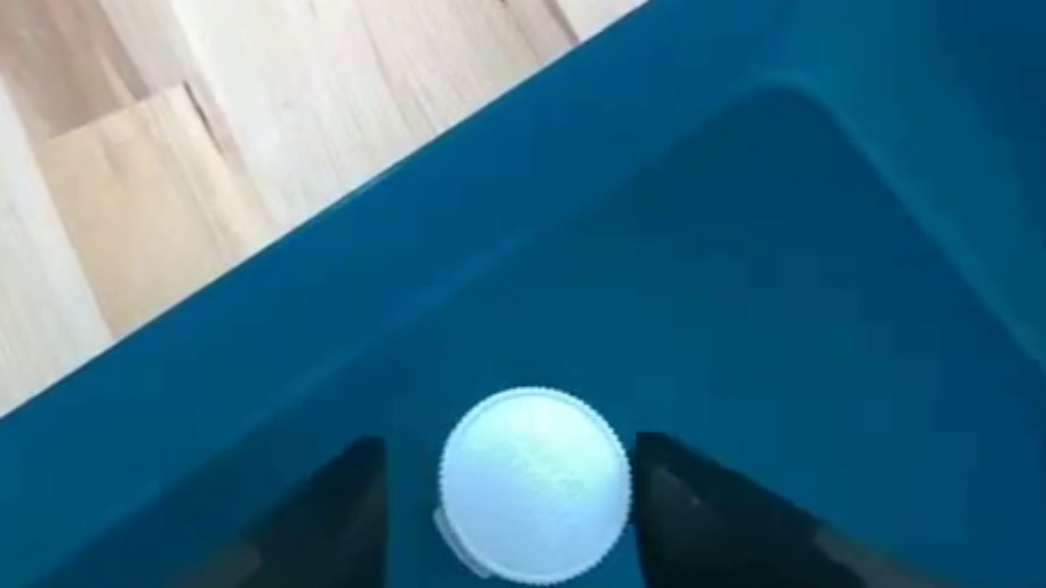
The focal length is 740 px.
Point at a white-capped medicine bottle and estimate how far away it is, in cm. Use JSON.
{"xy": [532, 483], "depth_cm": 10.4}
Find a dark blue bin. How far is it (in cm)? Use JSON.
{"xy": [875, 264], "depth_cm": 18.5}
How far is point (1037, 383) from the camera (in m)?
0.18
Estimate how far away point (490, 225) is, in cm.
16.6
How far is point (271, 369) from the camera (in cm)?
15.8
